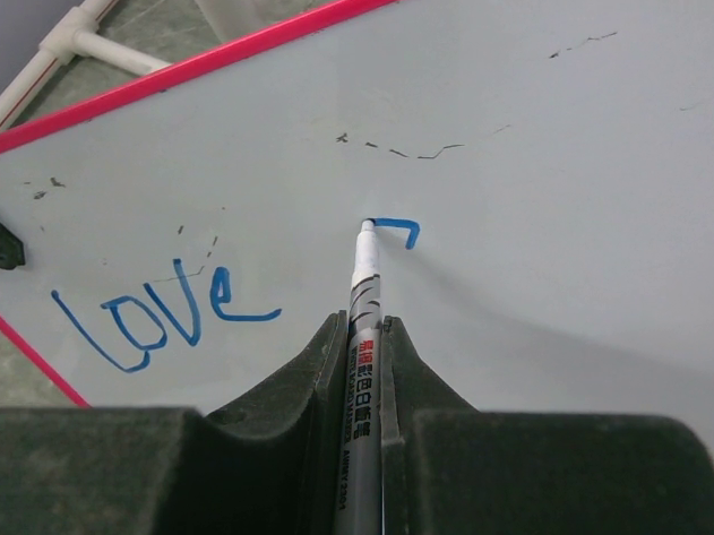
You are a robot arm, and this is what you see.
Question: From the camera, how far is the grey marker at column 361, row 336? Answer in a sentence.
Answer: The distance from the camera to the grey marker at column 361, row 336 is 128 mm.

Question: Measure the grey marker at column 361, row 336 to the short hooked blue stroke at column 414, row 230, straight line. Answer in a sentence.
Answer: The Euclidean distance from the grey marker at column 361, row 336 to the short hooked blue stroke at column 414, row 230 measures 67 mm.

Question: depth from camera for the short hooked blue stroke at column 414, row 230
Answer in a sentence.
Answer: Seen from the camera, the short hooked blue stroke at column 414, row 230 lies at a depth of 184 mm.

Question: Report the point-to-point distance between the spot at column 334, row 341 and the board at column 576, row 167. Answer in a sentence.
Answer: The Euclidean distance from the spot at column 334, row 341 to the board at column 576, row 167 measures 105 mm.

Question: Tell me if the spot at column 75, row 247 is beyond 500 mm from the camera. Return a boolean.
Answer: False

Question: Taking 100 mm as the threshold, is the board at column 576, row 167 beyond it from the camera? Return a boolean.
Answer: True

